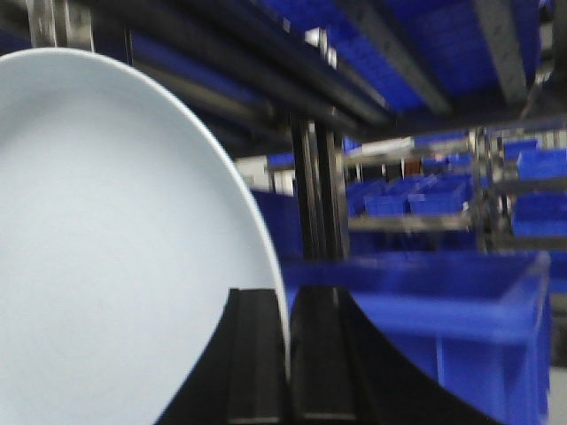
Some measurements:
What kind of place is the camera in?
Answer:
It looks like an indoor storage area with dark metal racking and blue bins.
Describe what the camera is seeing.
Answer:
A large white round object, likely a plate, fills the left side next to a dark gripper part, with blue bins on dark racks behind.
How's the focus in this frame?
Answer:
Soft and slightly blurry
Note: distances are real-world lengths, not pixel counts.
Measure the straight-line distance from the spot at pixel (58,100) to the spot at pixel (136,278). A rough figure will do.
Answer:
8 centimetres
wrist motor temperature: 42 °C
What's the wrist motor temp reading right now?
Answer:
The wrist motor temperature reads 42 °C.
